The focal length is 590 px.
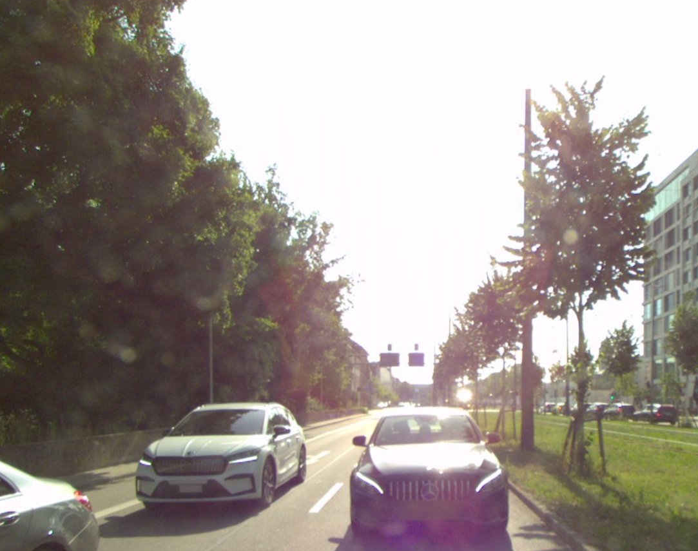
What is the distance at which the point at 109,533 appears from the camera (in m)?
7.67

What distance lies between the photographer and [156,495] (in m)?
7.87

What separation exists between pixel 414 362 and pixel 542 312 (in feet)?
179

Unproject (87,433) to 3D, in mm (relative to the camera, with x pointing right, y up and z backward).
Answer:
(-6833, -4180, -15786)

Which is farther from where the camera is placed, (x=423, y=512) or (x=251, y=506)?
(x=251, y=506)

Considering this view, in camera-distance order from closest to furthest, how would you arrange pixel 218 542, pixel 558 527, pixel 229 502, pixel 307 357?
pixel 558 527
pixel 218 542
pixel 229 502
pixel 307 357

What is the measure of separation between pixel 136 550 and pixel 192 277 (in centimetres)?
1215

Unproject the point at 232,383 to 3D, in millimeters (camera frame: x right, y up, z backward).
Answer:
(-5162, -4911, -26882)

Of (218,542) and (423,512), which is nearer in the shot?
(423,512)

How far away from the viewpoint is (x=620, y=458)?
45.2ft

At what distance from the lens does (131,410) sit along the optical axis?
19.0m

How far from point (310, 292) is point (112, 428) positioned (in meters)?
17.2

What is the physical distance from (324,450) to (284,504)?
1123cm

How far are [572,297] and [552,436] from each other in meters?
13.4

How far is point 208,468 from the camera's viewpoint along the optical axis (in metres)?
7.87

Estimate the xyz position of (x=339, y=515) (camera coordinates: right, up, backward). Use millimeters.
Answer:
(-151, -3474, -8131)

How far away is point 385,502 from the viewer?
584 cm

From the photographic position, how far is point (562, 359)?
58.3 m

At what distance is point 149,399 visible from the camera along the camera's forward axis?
2086cm

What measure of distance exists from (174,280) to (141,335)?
403cm

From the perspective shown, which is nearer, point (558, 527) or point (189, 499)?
point (558, 527)

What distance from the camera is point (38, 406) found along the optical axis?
14.5 m

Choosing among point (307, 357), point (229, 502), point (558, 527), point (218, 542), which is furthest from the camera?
point (307, 357)
